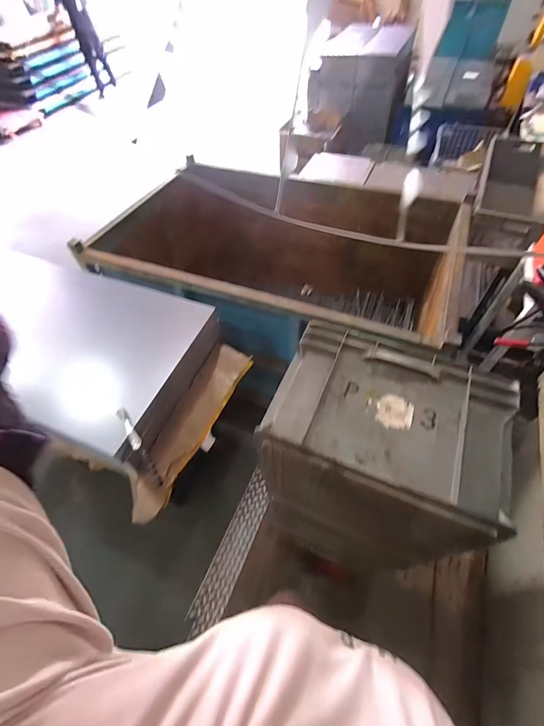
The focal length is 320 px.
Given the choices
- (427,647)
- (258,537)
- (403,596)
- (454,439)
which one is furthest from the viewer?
(258,537)

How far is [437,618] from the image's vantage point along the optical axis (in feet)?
3.705

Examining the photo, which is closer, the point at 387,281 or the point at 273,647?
the point at 273,647

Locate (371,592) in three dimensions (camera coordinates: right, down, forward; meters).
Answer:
(0.353, 0.817, 1.155)

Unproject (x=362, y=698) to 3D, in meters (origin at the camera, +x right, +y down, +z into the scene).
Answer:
(0.065, 0.239, 0.231)

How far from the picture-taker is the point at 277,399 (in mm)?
593

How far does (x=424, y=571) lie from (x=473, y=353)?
1.256 m

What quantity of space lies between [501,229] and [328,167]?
1.402 meters

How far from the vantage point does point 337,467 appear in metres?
0.498

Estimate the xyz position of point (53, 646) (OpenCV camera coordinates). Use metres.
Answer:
(-0.110, 0.142, 0.163)

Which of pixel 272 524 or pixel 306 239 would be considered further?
pixel 306 239

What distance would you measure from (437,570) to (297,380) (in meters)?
1.112

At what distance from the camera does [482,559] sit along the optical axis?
1.211 meters

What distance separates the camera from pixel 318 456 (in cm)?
50.0

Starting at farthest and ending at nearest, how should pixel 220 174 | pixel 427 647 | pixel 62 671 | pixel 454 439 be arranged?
1. pixel 220 174
2. pixel 427 647
3. pixel 454 439
4. pixel 62 671

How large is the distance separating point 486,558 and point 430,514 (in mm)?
1058

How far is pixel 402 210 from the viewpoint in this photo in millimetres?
488

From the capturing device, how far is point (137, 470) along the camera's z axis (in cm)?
101.8

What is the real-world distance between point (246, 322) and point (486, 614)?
4.674 ft

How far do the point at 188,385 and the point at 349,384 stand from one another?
76.9 cm

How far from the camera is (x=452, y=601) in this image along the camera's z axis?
3.815 ft

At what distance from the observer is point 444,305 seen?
49.56 inches

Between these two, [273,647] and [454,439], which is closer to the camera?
[273,647]
